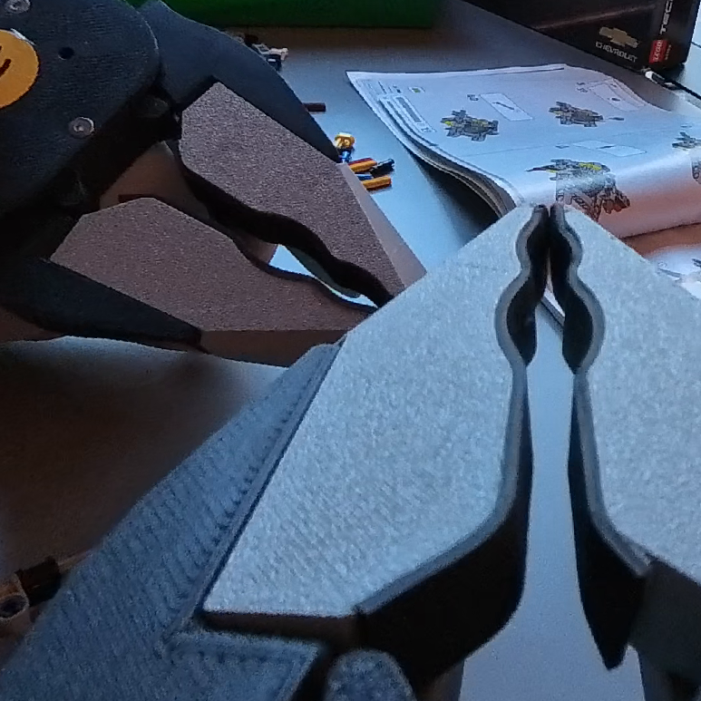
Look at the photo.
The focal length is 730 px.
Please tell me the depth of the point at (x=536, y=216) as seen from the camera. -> 12 cm
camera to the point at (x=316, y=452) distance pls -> 9 cm
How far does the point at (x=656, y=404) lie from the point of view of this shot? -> 8 cm
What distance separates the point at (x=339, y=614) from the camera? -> 7 cm
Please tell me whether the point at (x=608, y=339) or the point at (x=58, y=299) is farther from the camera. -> The point at (x=58, y=299)
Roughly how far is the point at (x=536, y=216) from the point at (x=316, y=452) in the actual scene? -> 6 cm
